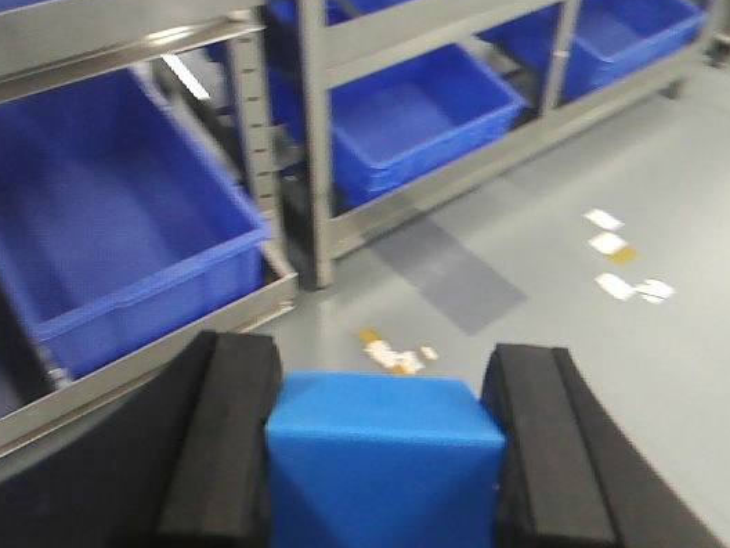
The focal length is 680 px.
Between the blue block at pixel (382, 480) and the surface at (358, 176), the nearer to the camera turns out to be the blue block at pixel (382, 480).
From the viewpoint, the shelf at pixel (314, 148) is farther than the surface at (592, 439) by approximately 4.1 ft.
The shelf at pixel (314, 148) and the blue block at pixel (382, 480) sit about 4.2 ft from each other.
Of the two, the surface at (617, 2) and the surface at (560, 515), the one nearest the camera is the surface at (560, 515).
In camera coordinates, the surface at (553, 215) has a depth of 5.0 ft.
